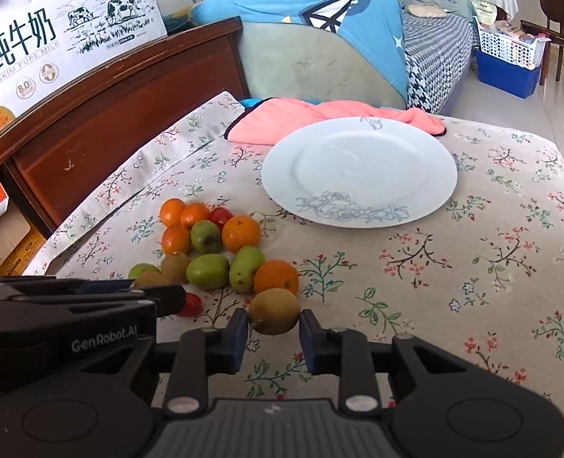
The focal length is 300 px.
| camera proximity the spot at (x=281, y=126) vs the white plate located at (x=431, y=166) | The white plate located at (x=431, y=166) |
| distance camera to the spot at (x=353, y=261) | 22.8 cm |
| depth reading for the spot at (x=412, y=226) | 24.0 cm |
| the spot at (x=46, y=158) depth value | 30.4 cm |
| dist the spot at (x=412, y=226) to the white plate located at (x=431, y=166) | 8.8 cm |
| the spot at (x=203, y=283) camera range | 22.6 cm |
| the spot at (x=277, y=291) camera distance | 14.8 cm |
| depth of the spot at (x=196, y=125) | 46.0 cm |
